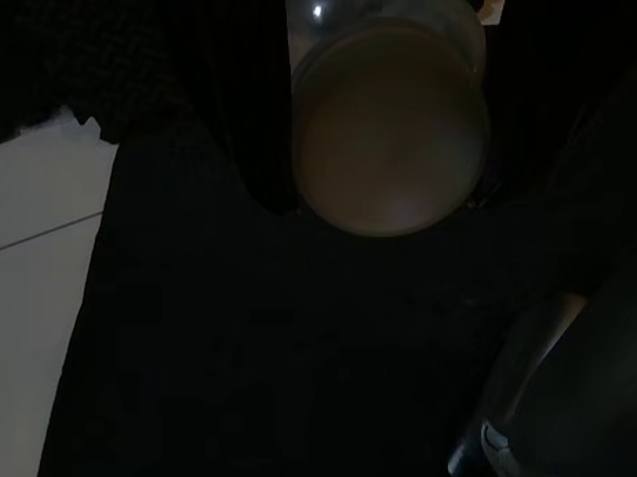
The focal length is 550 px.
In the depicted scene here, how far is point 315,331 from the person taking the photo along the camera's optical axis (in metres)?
0.59

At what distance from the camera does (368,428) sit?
1.772 ft

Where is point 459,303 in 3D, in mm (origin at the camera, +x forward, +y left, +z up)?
(591, -155, -72)

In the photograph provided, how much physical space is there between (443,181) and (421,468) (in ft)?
1.62

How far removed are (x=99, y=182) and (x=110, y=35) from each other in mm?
183

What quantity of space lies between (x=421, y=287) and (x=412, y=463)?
0.19 m

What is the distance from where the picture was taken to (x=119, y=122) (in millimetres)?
764

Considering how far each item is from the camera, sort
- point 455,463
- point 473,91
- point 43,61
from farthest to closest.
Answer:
point 43,61 > point 455,463 > point 473,91

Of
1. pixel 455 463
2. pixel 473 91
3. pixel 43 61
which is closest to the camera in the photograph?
pixel 473 91

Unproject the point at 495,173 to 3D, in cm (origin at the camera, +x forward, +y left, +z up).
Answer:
(8.8, -2.9, 1.1)

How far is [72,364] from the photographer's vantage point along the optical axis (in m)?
0.60

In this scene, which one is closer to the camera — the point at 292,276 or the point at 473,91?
the point at 473,91

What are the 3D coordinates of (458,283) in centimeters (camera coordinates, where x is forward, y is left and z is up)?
(60.2, -15.6, -5.0)

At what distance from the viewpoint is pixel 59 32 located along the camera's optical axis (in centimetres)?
67.5

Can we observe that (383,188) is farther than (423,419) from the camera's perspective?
No

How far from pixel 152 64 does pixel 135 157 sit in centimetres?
12.4

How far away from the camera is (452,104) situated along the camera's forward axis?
79 mm

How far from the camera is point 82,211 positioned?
0.71 meters

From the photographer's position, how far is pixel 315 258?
0.64 m

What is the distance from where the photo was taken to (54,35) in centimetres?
67.6

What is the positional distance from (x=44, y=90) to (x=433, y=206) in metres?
0.81

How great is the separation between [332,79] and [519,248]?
1.905 ft

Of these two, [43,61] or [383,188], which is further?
[43,61]
